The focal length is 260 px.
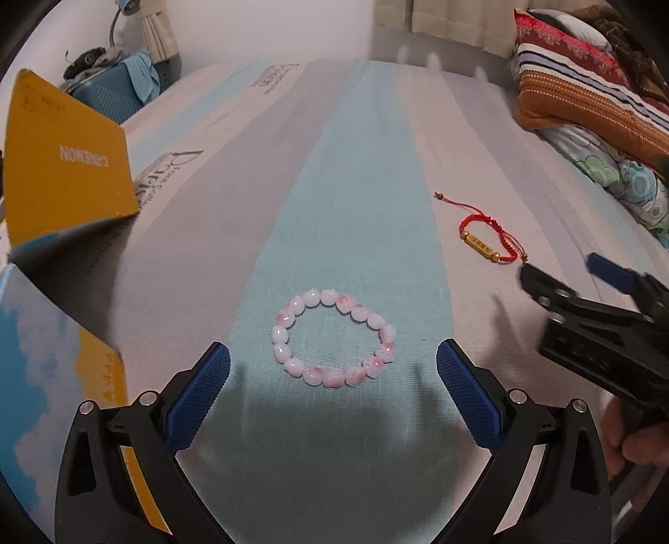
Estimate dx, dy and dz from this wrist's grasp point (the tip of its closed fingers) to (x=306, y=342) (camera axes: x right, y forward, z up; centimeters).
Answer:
(-1.6, 2.4, -0.6)

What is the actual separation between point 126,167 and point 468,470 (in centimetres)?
42.1

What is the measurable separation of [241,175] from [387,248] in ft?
0.638

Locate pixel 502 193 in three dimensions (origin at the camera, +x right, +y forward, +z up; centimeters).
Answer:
(22.2, 26.9, 10.7)

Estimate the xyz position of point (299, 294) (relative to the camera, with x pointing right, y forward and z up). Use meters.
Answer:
(-0.022, 0.174, -0.013)

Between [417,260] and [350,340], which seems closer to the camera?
[350,340]

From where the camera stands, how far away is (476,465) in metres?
0.103

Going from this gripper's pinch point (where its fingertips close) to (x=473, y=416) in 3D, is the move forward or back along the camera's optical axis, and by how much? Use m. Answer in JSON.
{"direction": "back", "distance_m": 0.060}

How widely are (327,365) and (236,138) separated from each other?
37.4cm

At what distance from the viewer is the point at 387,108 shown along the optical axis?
42.5cm

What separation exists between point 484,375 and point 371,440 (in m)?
0.075

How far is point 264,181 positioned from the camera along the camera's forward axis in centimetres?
26.5

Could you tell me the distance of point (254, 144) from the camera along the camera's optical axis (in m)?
0.328

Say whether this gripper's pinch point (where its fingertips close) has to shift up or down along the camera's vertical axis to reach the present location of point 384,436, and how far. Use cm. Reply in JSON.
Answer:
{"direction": "down", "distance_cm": 5.4}

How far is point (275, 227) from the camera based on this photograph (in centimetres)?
21.7

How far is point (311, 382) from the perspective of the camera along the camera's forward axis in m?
0.137

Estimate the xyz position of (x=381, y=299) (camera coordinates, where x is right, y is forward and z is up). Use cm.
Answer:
(3.3, 17.4, -1.7)

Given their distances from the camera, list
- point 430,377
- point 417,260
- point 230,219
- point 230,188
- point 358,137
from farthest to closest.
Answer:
point 358,137 → point 230,188 → point 230,219 → point 417,260 → point 430,377

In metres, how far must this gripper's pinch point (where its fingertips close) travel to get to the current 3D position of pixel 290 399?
0.043

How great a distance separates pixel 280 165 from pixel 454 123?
373 millimetres

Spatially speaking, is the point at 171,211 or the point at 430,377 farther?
the point at 171,211

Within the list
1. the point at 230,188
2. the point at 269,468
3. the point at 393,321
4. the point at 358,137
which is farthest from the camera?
the point at 358,137

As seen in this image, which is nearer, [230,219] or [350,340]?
[350,340]

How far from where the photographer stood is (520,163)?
0.338 meters

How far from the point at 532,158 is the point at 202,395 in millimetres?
606

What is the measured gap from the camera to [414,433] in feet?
0.391

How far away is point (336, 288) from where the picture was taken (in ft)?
0.588
